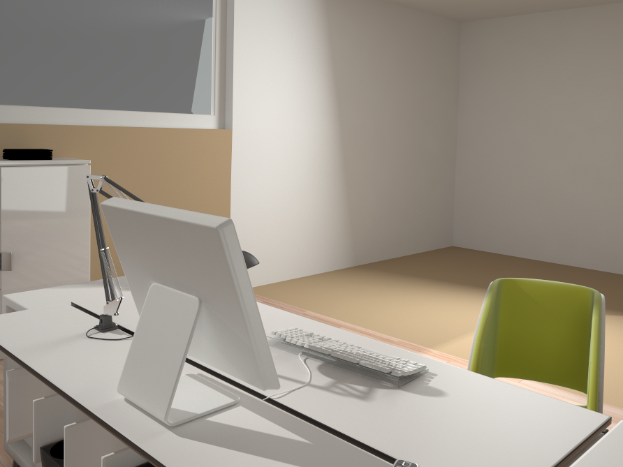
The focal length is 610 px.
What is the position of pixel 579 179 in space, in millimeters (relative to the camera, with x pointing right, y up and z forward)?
(2723, 553, 6181)

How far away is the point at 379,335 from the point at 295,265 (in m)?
1.64

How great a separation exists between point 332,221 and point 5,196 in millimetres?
3068

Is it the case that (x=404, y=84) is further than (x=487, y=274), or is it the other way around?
(x=404, y=84)

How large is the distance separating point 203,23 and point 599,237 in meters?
4.33

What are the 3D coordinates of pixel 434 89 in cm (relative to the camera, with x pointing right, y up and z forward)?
(137, 161, 670)

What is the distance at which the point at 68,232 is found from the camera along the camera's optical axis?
3.65 meters

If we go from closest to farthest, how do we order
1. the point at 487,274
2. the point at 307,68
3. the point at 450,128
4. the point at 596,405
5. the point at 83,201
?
the point at 596,405 < the point at 83,201 < the point at 307,68 < the point at 487,274 < the point at 450,128

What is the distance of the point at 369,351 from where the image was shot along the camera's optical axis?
168 centimetres

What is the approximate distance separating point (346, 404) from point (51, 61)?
11.1 ft

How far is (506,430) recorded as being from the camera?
1.29 meters

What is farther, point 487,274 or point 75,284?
point 487,274

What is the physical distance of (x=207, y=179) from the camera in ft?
15.6

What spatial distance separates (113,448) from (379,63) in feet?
16.7

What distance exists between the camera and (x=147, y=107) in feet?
14.5

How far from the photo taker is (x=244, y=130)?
491cm

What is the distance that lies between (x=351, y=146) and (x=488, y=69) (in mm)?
2101

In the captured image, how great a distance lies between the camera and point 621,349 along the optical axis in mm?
3884

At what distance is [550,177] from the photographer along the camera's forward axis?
6393 millimetres

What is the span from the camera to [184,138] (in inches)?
179

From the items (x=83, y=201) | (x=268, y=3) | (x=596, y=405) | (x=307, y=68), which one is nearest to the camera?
(x=596, y=405)

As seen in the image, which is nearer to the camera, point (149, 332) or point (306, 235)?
point (149, 332)

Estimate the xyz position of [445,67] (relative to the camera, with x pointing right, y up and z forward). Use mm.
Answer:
(1528, 1883, 6804)
